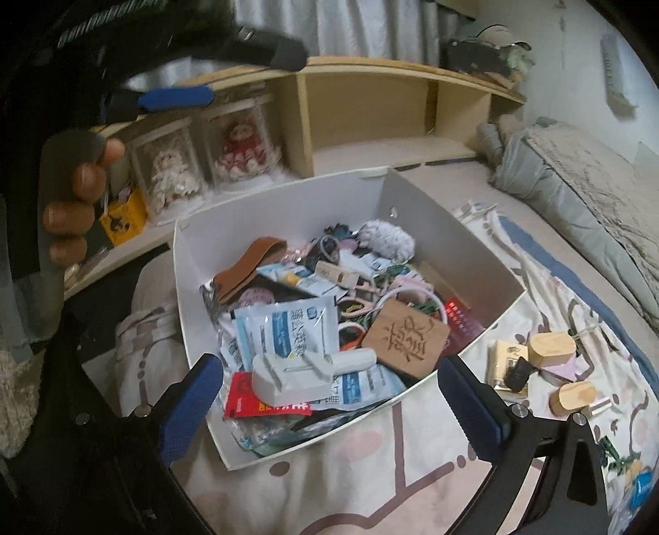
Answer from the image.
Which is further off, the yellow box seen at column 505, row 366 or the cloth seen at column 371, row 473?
the yellow box
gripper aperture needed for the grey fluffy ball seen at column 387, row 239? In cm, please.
about 4.9 cm
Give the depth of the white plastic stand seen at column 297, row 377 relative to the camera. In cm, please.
about 18.2 cm
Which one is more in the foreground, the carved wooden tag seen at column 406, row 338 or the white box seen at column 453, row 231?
the carved wooden tag
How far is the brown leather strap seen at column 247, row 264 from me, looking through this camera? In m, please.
about 0.298 m
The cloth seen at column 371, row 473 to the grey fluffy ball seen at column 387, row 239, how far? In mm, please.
about 282 mm
